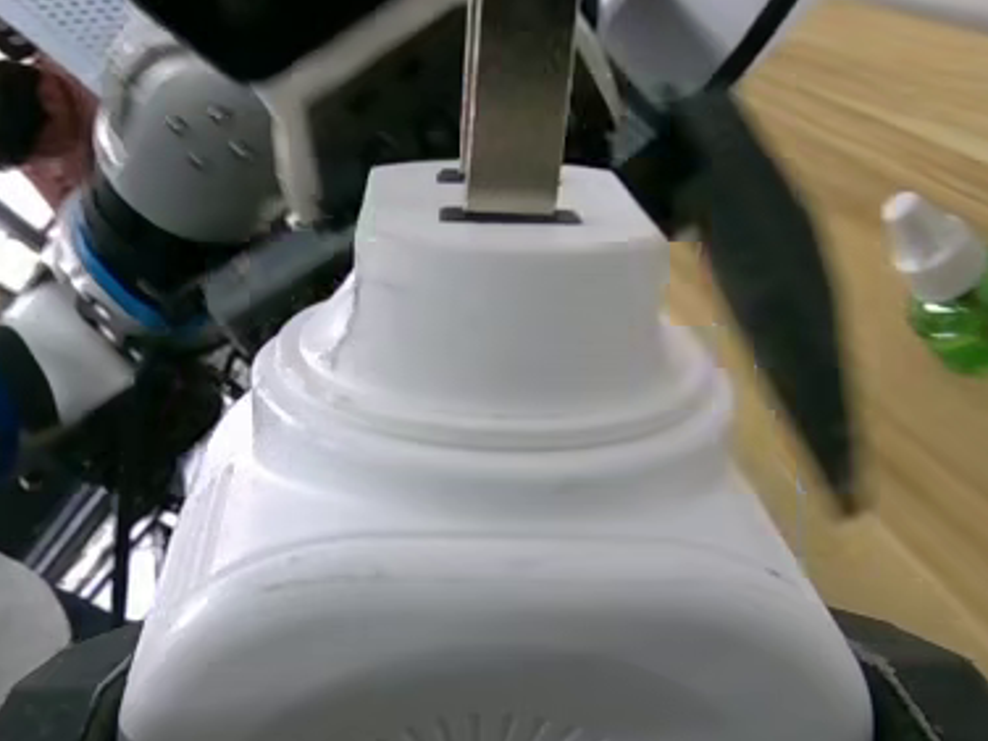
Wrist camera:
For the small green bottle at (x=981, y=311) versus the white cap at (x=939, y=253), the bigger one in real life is the small green bottle.
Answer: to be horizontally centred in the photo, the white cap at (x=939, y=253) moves left.
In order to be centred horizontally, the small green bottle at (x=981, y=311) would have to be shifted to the left.
